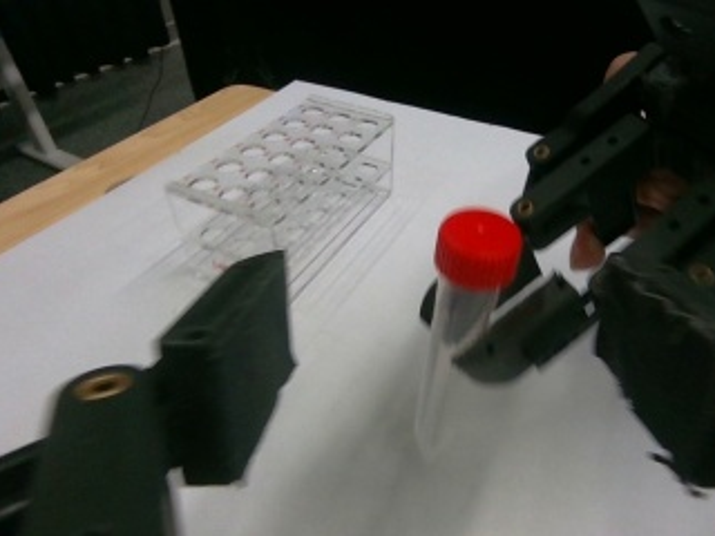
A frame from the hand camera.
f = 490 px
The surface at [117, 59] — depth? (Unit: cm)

226.9

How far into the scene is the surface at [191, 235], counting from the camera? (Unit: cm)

38.4

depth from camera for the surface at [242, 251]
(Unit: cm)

33.7

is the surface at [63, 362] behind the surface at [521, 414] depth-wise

yes

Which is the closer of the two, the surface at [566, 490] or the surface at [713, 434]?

surface at [713, 434]

